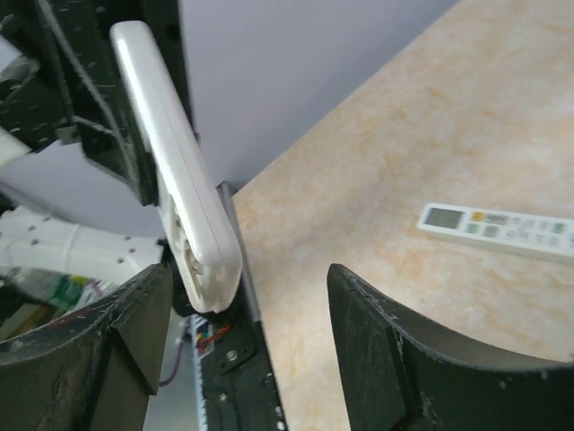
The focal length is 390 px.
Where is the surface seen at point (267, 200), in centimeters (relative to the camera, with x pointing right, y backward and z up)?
(-3.5, -68.5, 2.6)

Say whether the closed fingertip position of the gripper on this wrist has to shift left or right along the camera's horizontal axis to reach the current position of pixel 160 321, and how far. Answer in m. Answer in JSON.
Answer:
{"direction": "left", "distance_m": 0.027}

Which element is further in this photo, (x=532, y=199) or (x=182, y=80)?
(x=532, y=199)

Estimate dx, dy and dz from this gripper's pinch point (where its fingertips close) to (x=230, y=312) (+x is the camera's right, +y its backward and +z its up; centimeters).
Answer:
(-6.8, -41.1, -12.0)

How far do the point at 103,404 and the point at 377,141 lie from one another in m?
0.559

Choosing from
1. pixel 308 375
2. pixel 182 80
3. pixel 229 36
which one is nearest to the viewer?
pixel 182 80

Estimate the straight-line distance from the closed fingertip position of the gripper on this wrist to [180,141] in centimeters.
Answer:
5.5

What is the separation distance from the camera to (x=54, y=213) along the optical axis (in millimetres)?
753

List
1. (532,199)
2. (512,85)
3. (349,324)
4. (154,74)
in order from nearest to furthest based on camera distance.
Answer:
(349,324), (154,74), (532,199), (512,85)

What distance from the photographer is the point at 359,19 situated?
0.683 meters

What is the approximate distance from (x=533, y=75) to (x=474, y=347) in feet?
1.687

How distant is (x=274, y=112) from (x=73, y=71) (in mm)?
583

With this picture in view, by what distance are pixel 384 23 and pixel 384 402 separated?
2.415ft

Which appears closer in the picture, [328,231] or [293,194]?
[328,231]

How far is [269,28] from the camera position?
65.2 centimetres

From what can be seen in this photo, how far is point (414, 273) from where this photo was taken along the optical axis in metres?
0.439

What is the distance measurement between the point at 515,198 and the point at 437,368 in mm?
413

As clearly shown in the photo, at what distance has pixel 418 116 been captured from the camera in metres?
0.565

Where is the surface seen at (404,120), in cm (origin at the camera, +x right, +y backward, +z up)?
(16.9, -58.0, 13.8)

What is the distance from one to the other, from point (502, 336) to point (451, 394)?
350 millimetres

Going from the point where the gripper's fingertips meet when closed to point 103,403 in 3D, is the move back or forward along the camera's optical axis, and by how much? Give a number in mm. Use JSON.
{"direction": "back", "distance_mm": 69}

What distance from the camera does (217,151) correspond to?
30.18 inches

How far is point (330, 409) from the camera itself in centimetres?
41.4

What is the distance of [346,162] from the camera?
1.999 feet

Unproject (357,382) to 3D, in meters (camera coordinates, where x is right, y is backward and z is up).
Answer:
(0.019, -0.108, -0.046)

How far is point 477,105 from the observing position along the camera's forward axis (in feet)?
1.671

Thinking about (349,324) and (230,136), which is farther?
(230,136)
